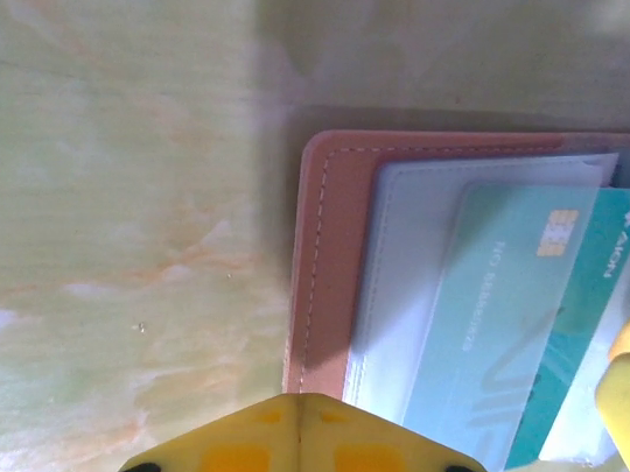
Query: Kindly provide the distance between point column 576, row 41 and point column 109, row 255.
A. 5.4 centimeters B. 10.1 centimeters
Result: B
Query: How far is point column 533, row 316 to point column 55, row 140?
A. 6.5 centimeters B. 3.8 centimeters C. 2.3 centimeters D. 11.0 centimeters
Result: D
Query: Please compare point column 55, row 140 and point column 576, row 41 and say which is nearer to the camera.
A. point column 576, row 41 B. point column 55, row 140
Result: B
